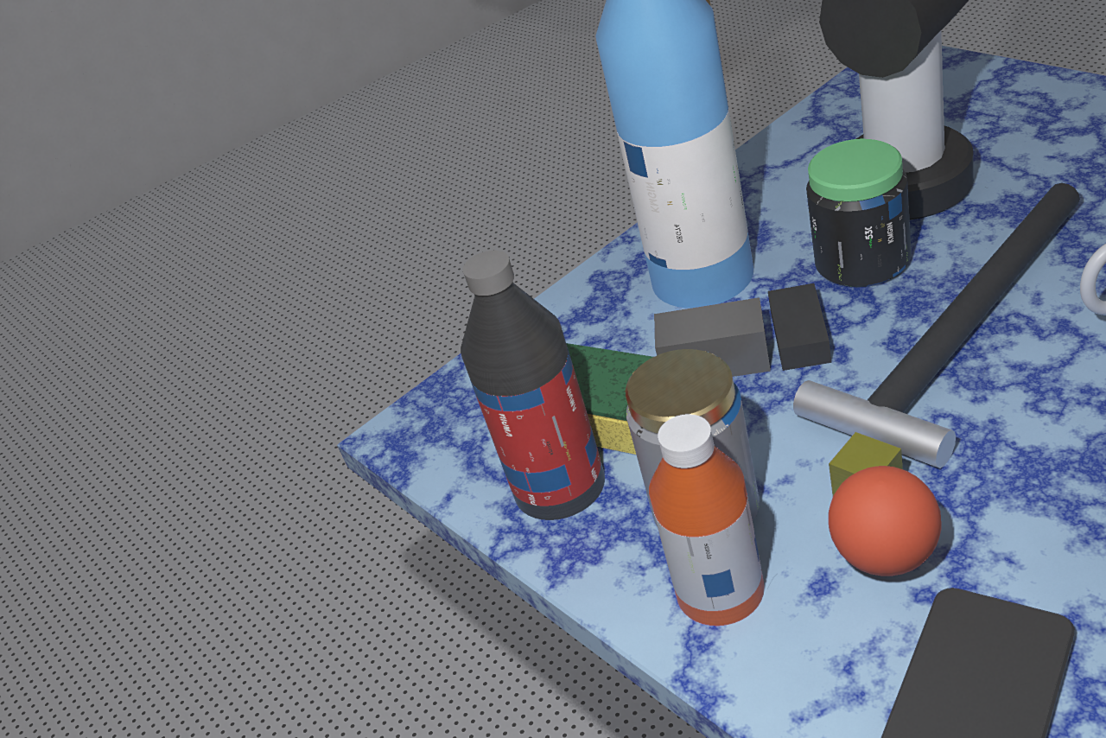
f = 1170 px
the point at (596,244) or the bottle at (529,394) nearer to camera
A) the bottle at (529,394)
B) the point at (596,244)
Answer: A
Which one is less deep in the scene, the hammer at (937,347) or the point at (666,294)?
A) the hammer at (937,347)
B) the point at (666,294)
Answer: A
Depth estimate for the point at (403,625), please.
A) 602 millimetres
B) 1021 millimetres
C) 1733 millimetres
D) 2940 millimetres
Answer: C
Figure out whether the point at (984,712) or the point at (926,50) is nearer the camera.
A) the point at (984,712)
B) the point at (926,50)
Answer: A
How much distance separates the camera from the point at (946,90)?
A) 1142 millimetres
B) 787 millimetres
Answer: A
Find the depth of the block at (799,327).
A) 1563 millimetres
B) 888 millimetres
Answer: B
Depth of the point at (753,626) from the viewer?
A) 717 millimetres
B) 1459 millimetres
C) 1023 millimetres
Answer: A
